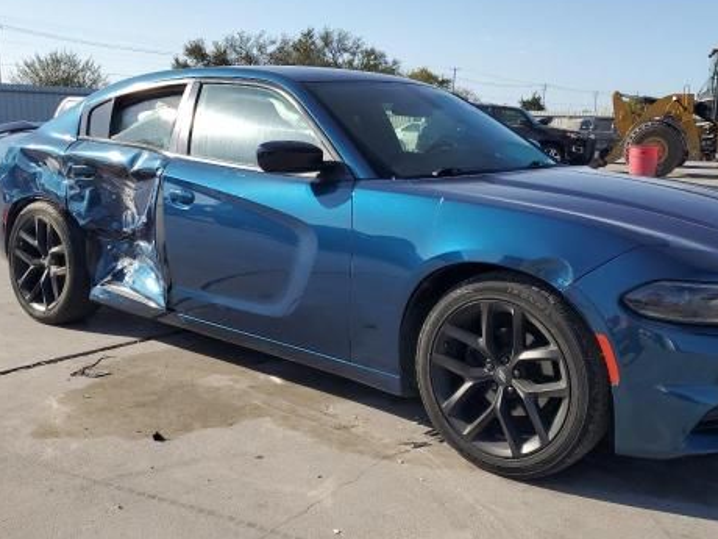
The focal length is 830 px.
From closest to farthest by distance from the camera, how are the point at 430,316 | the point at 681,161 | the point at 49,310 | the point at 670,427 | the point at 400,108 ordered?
the point at 670,427 < the point at 430,316 < the point at 400,108 < the point at 49,310 < the point at 681,161

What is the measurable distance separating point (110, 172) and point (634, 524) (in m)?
3.28

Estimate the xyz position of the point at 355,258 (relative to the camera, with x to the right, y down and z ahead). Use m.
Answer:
(-0.02, -0.05, 3.45)

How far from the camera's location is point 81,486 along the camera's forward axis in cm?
314

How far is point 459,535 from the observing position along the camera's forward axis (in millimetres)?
2769

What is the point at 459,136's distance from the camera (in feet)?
13.8

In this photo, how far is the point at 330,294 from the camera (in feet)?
11.7

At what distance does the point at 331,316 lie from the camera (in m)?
3.58

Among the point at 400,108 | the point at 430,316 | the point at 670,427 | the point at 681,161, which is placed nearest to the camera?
the point at 670,427

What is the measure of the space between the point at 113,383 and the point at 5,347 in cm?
98

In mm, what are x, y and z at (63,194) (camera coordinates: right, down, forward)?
(-1721, -437, 4961)

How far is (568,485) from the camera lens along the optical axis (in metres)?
3.13

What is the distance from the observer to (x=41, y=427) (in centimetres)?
370

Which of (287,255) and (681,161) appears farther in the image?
(681,161)

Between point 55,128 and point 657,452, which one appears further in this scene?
point 55,128

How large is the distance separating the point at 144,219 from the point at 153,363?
787 millimetres

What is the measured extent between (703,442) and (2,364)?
3.53m

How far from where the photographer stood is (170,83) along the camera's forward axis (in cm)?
462

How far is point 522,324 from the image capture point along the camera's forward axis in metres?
3.03

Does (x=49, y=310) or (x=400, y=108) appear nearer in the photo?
(x=400, y=108)

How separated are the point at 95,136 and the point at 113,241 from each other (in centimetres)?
71

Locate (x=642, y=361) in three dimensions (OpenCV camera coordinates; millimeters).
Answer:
(954, 310, 2747)

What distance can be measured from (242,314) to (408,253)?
3.41 feet
